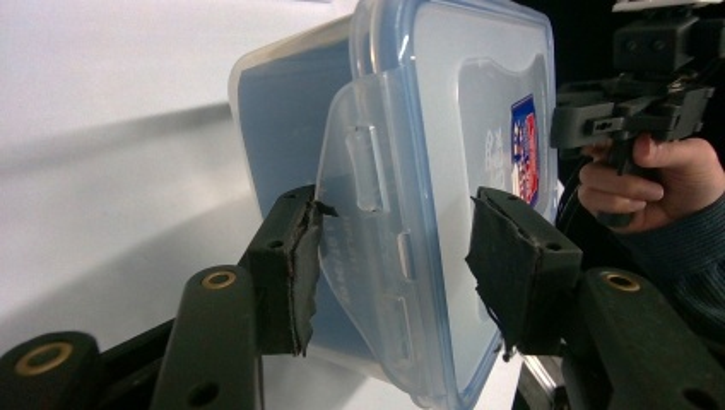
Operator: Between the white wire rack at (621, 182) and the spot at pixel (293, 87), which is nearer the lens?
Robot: no white wire rack visible
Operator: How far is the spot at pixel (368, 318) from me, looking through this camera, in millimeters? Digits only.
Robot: 111
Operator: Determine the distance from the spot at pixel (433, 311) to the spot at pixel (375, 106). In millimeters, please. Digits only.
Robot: 55
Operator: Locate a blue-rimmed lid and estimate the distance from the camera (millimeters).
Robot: (479, 52), 135 mm
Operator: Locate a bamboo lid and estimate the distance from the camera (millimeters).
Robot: not in this picture
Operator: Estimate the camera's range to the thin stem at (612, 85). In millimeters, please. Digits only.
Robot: thin stem not visible
